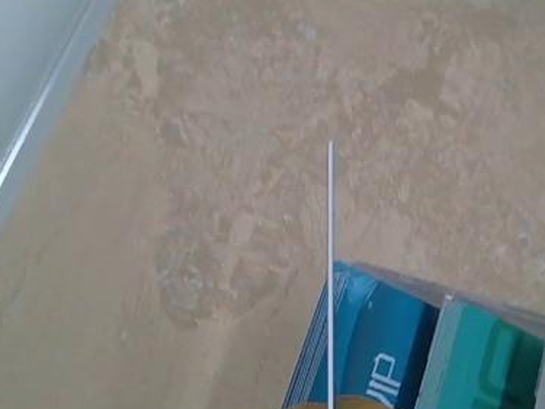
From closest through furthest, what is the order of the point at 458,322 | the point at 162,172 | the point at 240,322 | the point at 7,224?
1. the point at 458,322
2. the point at 240,322
3. the point at 162,172
4. the point at 7,224

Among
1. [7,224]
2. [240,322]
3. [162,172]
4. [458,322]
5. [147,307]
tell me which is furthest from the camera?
[7,224]

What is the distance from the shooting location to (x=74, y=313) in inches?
12.13

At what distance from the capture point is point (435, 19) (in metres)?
0.296

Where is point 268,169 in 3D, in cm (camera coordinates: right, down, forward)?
(-0.2, -1.8, 29.8)

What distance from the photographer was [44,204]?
350 mm

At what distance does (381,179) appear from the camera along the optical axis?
10.63 inches

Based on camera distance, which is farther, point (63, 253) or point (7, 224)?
point (7, 224)

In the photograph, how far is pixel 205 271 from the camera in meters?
0.287

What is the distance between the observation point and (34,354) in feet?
1.010

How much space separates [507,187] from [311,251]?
94mm

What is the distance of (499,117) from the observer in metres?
0.259

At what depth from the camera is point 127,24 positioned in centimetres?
39.1

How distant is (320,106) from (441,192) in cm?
8.3

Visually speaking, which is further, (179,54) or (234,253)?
(179,54)

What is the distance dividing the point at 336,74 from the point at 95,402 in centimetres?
20.7

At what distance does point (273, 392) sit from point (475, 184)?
0.130m

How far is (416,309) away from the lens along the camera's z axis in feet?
0.605

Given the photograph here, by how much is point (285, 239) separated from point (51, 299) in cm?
13.8

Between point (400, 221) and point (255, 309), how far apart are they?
79mm

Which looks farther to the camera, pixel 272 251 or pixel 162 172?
pixel 162 172

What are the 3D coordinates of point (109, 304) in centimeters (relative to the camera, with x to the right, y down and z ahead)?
(-8.4, 5.2, 30.2)

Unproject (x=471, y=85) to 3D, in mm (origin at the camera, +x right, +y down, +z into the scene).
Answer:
(98, -59, 272)
